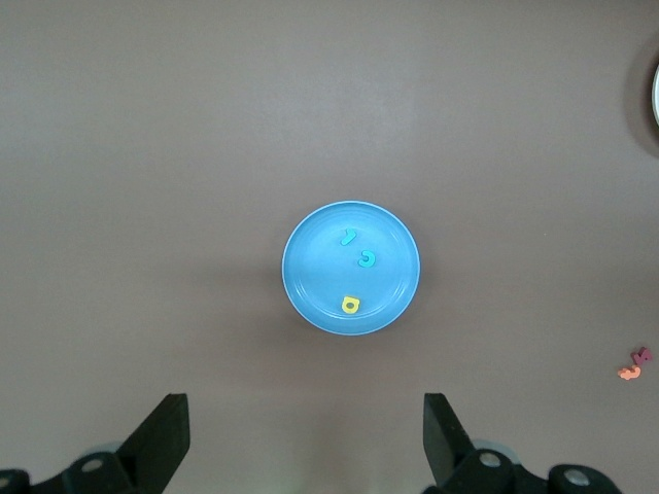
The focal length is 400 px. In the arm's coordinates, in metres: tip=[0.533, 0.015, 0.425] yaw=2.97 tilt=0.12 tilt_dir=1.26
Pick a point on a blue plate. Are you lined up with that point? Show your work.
Blue plate: at (351, 265)
Spot straight below the gripper: (330, 234)
Offset right in the picture ≈ 0.031 m
Offset up in the picture ≈ -0.047 m
Picture right, in the arm's axes = (cos(yaw), sin(yaw)) = (cos(2.97), sin(2.97)) = (-0.985, 0.171)
Picture up, in the arm's axes = (-sin(yaw), cos(yaw)) = (-0.171, -0.985)
Move = offset right × picture right + offset up × picture up = 0.031 × (-0.985, 0.171) + (-0.047) × (-0.171, -0.985) = (-0.022, 0.052) m
Goal = tip + move = (0.533, 0.015) + (-0.022, 0.052) = (0.511, 0.067) m
Length of the move = √((-0.022)² + 0.052²) = 0.056 m
Lined up (within 0.02 m)? 0.056 ≥ 0.02, so no
